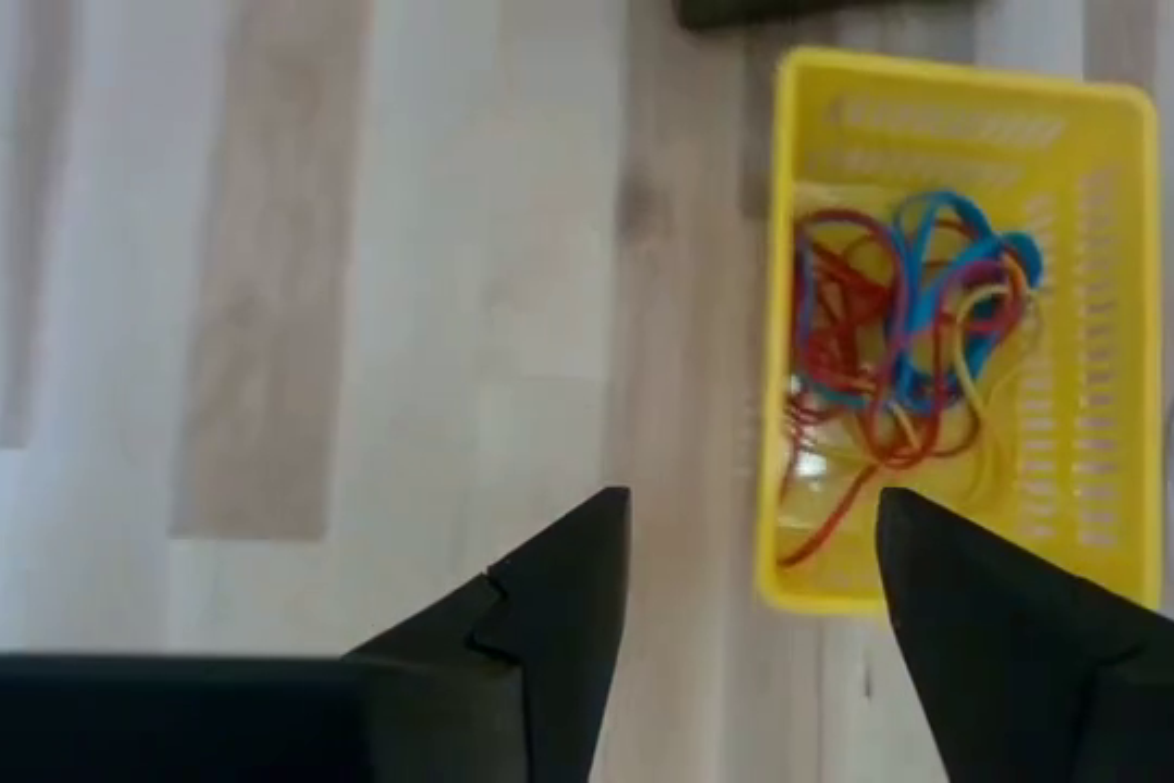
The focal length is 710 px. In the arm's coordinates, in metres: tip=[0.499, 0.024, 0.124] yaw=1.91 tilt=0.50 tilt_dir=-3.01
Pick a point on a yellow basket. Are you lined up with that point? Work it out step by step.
Yellow basket: at (896, 129)
Spot straight below the gripper: (674, 499)
Offset right in the image ≈ 0.065 m
Offset up in the image ≈ 0.117 m
Image right, in the arm's axes = (cos(yaw), sin(yaw)) = (cos(1.91), sin(1.91)) = (-0.333, 0.943)
Image up, in the arm's axes = (-sin(yaw), cos(yaw)) = (-0.943, -0.333)
Move = offset right × image right + offset up × image up = 0.065 × (-0.333, 0.943) + 0.117 × (-0.943, -0.333) = (-0.132, 0.022) m
New position = tip + move = (0.499, 0.024) + (-0.132, 0.022) = (0.367, 0.046) m
Length of the move = √((-0.132)² + 0.022²) = 0.134 m
Lined up (within 0.02 m)? 0.134 ≥ 0.02, so no
